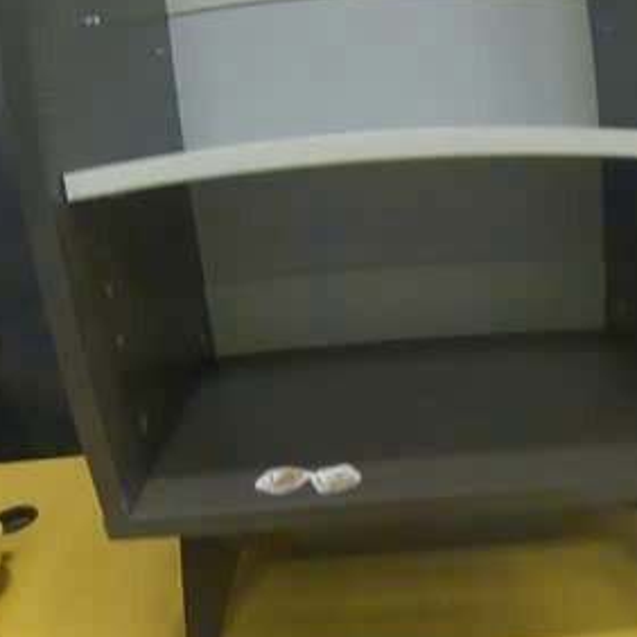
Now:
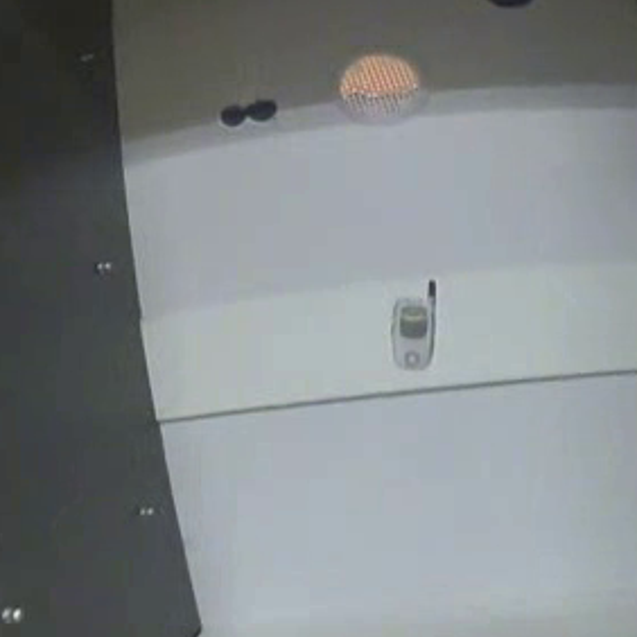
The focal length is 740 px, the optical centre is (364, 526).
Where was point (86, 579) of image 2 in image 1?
[128, 63]
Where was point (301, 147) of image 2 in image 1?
out of view
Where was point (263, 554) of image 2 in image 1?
[242, 110]
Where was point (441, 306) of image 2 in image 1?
out of view
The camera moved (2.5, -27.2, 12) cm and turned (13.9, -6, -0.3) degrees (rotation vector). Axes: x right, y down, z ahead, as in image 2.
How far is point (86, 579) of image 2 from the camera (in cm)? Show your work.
Match in image 1: (128, 63)
Lens distortion: too large to triangulate
Depth ≈ 33.7 cm
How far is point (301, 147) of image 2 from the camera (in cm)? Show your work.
Match in image 1: out of view, so can't triangulate
Depth ≈ 39.3 cm
